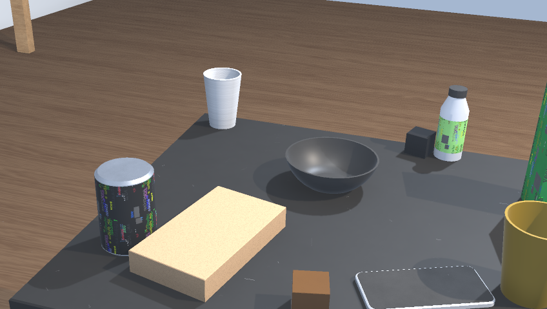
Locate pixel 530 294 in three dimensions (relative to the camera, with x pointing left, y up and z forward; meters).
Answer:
(-0.301, -0.164, 0.769)

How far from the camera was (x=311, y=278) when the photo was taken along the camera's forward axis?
2.458ft

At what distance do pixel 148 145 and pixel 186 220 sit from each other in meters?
1.92

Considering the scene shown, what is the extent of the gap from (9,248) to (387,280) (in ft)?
5.16

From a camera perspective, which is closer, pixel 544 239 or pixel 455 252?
pixel 544 239

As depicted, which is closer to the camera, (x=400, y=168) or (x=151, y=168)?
(x=151, y=168)

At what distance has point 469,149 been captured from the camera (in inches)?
110.90

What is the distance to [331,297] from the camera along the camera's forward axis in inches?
30.98

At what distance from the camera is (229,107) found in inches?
47.32

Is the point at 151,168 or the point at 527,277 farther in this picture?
the point at 151,168

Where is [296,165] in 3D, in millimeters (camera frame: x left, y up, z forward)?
(-37, -17, 1050)

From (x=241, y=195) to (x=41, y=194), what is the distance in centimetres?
162.0

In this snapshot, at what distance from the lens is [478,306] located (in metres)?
0.78

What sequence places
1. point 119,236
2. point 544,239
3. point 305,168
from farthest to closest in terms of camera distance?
point 305,168 > point 119,236 > point 544,239

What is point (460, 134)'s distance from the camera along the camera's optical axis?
1.11m

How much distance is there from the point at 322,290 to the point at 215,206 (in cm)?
23.5

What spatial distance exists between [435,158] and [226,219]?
1.452 feet

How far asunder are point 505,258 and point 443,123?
375 mm

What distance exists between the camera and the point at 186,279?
770 millimetres

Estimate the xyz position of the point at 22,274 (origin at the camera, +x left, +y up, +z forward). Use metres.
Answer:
(0.735, -0.353, 1.925)

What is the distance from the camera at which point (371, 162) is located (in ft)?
3.41

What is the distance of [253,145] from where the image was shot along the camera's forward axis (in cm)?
116.4

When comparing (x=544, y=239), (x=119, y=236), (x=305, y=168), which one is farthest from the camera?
(x=305, y=168)
